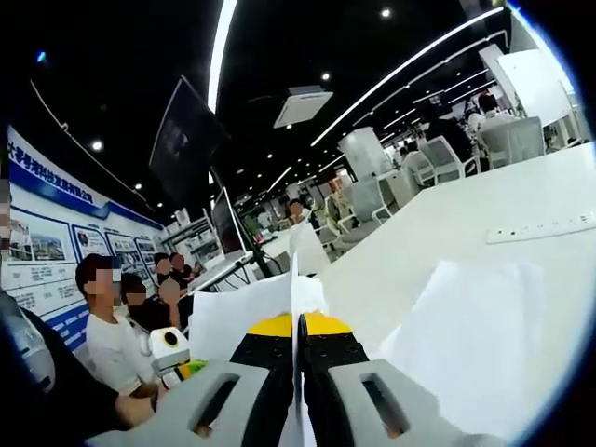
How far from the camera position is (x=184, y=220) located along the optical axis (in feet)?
13.660

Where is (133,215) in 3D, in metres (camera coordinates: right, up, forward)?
(-3.359, 0.214, 2.945)

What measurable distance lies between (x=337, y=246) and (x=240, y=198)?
3118 millimetres

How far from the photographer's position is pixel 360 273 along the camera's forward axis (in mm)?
456

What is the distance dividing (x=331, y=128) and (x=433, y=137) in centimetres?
366.3

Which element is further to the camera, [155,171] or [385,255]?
[155,171]

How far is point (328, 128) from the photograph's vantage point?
15.051 feet

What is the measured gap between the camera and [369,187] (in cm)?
233.5

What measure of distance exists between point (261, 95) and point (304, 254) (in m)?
2.574

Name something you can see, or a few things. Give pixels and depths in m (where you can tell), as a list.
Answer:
- white power strip (549, 227)
- sheet (296, 279)
- white table (447, 223): 0.411 m
- monitor (191, 140): 0.612 m

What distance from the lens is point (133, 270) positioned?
6.778 feet

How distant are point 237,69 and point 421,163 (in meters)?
3.131

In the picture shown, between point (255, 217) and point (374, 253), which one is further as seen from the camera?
point (255, 217)

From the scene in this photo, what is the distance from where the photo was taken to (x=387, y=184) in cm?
342.5

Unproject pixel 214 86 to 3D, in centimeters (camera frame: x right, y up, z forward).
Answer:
(-90.8, 151.9, 158.0)

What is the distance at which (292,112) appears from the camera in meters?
2.954

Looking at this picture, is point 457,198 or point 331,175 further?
point 331,175

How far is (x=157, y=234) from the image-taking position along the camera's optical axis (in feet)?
13.461
